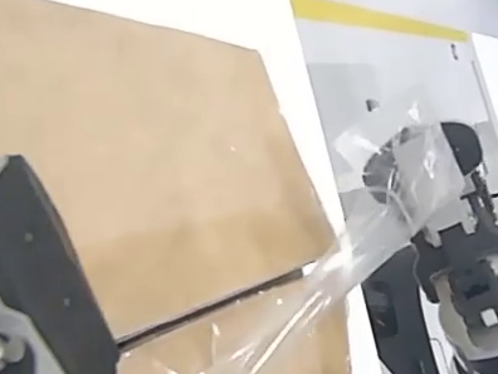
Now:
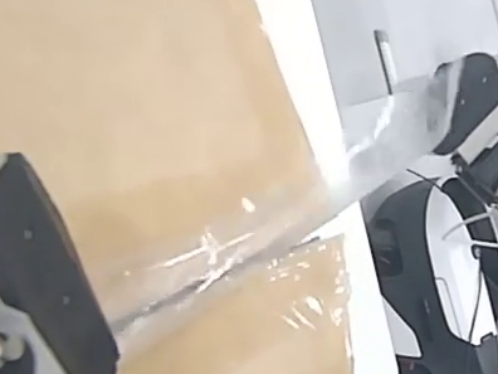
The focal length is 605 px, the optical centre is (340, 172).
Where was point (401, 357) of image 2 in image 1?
out of view
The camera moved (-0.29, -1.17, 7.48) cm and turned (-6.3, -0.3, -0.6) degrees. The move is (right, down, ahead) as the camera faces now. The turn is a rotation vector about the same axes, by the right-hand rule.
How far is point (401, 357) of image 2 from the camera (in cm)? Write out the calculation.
Match in image 1: out of view, so can't triangulate
Estimated depth: about 201.1 cm
